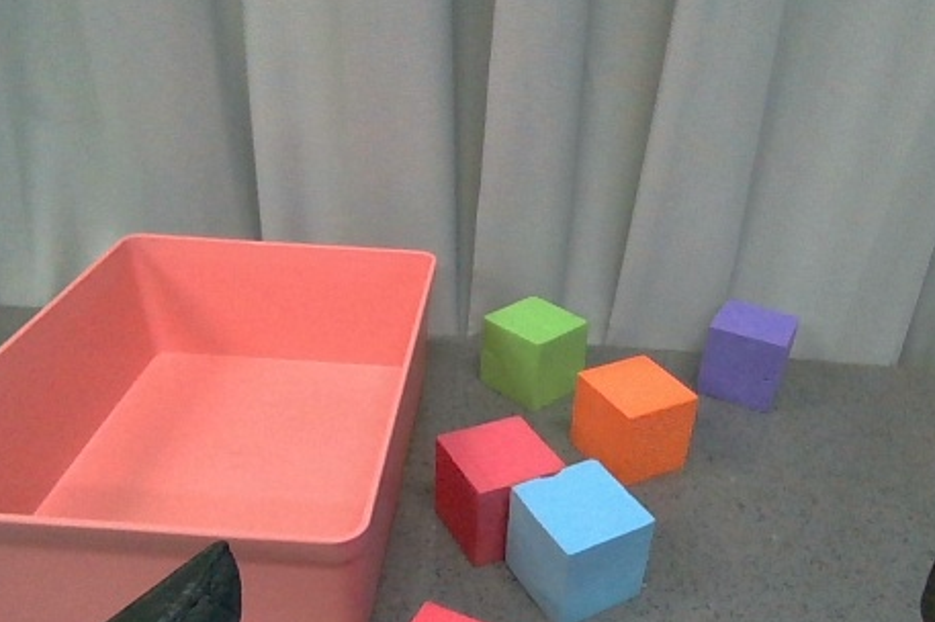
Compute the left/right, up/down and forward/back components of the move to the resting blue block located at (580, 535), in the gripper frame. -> Right by 0.032 m, down by 0.196 m, forward by 0.262 m.
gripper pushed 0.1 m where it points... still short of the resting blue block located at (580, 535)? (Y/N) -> Y.
